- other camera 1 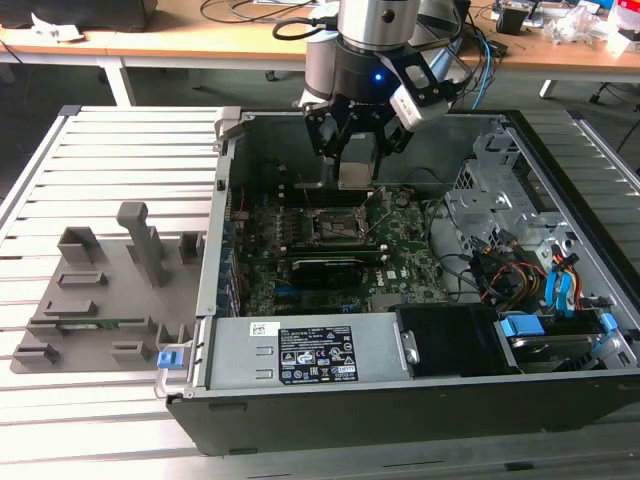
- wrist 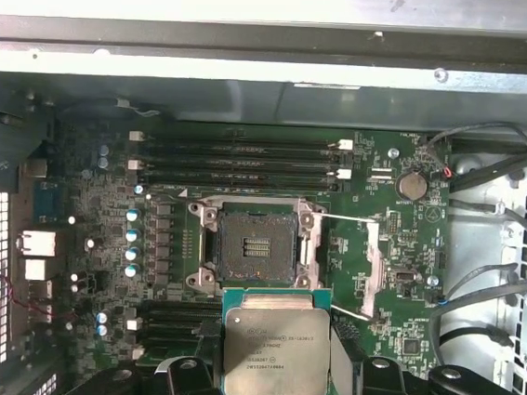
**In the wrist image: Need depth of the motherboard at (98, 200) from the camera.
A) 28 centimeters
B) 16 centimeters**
A) 28 centimeters

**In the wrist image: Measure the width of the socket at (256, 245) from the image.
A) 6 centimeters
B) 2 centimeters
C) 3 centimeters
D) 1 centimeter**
A) 6 centimeters

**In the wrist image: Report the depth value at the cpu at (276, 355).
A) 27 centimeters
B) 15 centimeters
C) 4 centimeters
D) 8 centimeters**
B) 15 centimeters

